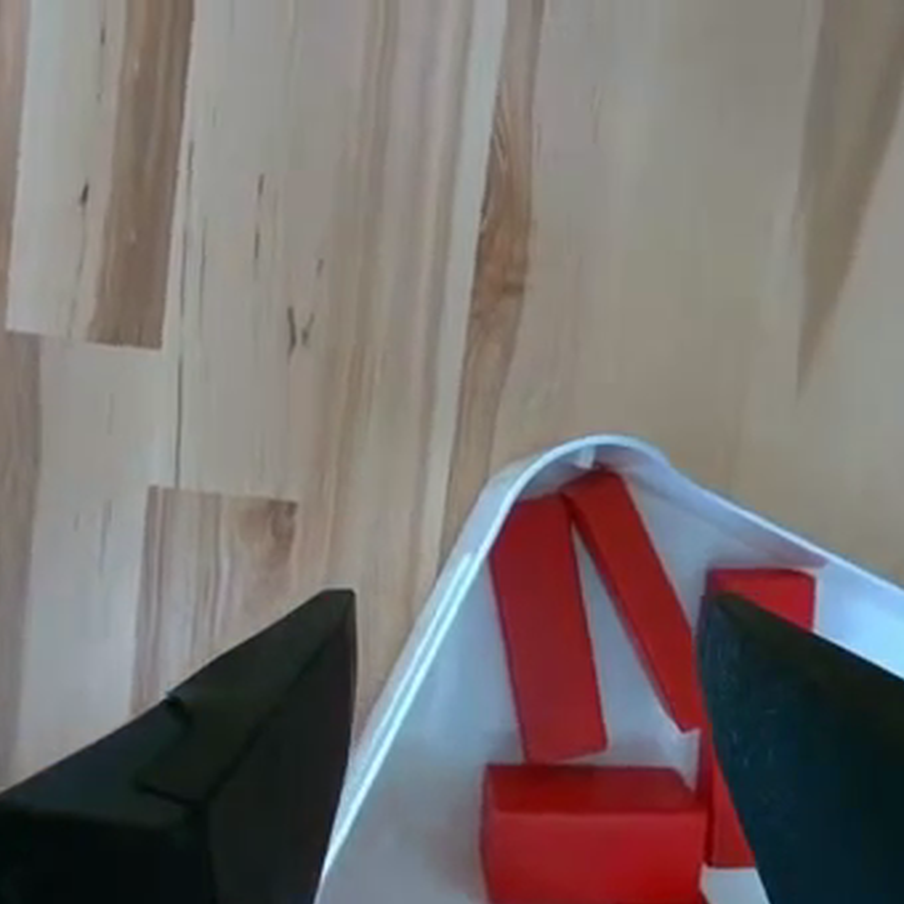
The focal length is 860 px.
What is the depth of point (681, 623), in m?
0.256
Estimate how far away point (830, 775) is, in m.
0.078
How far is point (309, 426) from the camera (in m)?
0.257
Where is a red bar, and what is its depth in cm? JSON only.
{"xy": [591, 828], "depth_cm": 24.5}
